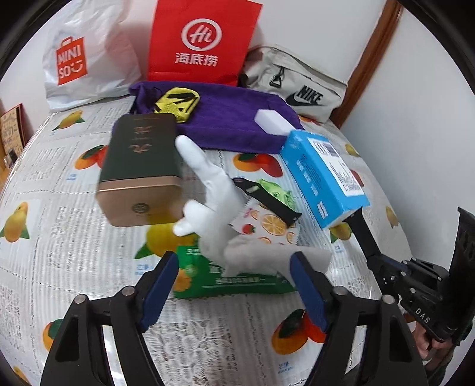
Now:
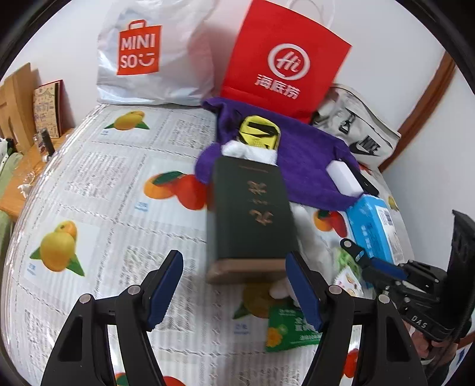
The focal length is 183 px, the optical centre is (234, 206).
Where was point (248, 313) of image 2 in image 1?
[151, 253]
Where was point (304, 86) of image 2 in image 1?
[221, 52]
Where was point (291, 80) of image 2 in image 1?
[207, 50]
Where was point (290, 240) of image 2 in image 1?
[165, 162]
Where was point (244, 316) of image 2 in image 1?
[147, 256]
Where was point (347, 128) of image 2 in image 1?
[279, 82]
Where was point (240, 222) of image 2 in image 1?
[119, 155]
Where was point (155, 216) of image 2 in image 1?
[80, 181]
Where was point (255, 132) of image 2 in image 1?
[172, 101]
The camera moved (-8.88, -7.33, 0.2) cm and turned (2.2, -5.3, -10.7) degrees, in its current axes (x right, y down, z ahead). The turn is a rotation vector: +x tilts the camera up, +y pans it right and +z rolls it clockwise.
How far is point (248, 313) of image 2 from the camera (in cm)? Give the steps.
Same point in image 1: (151, 253)
Lens distortion: too large to triangulate
Depth ~ 16.6 cm
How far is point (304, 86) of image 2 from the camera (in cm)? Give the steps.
Same point in image 1: (221, 52)
Lens distortion: too large to triangulate
Depth ~ 31.5 cm
